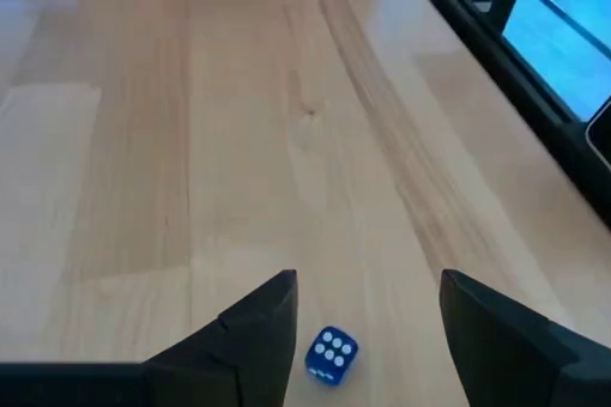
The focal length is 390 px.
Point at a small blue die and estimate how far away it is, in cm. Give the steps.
Pixel: (332, 352)
Edge pixels: (318, 378), (343, 332)
Size in pixels = √((343 − 318)² + (378 − 332)²) = 52 px
Actual size ≈ 1.7 cm
Distance from the camera = focal length × actual size / size in pixels = 390 × 1.7 / 52 = 12.8 cm
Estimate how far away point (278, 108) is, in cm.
22.6
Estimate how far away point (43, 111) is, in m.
0.206
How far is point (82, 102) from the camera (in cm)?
21.4
